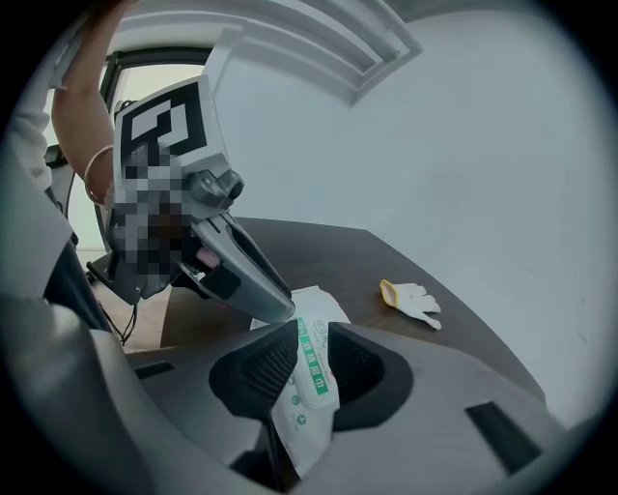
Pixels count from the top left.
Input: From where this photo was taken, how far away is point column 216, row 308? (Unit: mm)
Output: 196 mm
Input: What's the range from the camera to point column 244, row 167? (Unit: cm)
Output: 76.8 cm
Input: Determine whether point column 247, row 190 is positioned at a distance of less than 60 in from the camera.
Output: Yes
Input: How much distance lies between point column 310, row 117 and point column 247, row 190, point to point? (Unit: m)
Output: 0.613 m
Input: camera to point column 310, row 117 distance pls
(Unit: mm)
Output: 729 mm
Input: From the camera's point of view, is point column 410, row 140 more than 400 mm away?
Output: Yes
